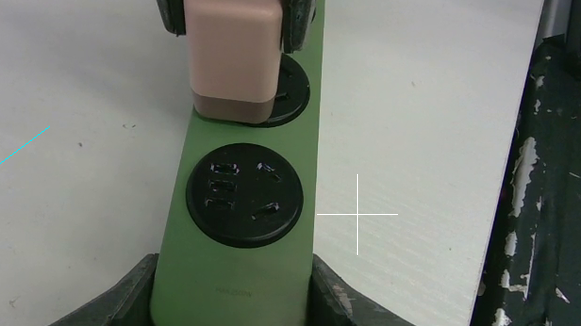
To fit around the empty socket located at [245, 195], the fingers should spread 3.6 centimetres.
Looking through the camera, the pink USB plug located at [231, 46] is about 10.7 centimetres away.
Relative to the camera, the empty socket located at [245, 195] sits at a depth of 12.5 centimetres.
